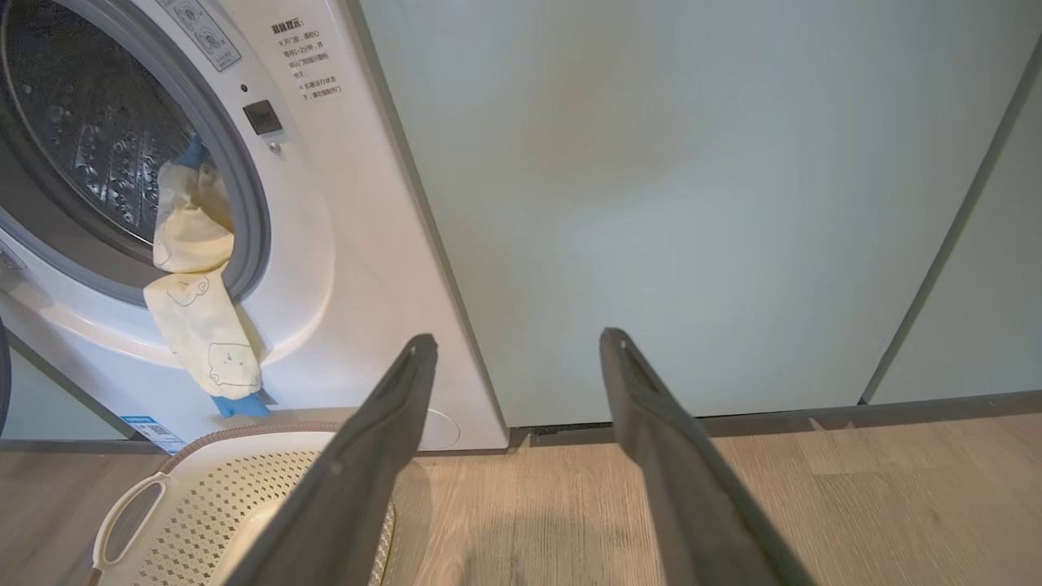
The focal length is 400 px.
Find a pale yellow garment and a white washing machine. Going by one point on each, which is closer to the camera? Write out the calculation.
Pale yellow garment: at (186, 295), depth ~ 41.7 cm
White washing machine: at (265, 102), depth ~ 28.9 cm
Comparison: 28.9 < 41.7
Closer to the camera: white washing machine
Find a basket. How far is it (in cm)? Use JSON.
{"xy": [229, 477], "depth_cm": 54.0}
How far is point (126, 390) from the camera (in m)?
0.531
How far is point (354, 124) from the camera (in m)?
0.280
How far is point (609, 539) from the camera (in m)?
0.468
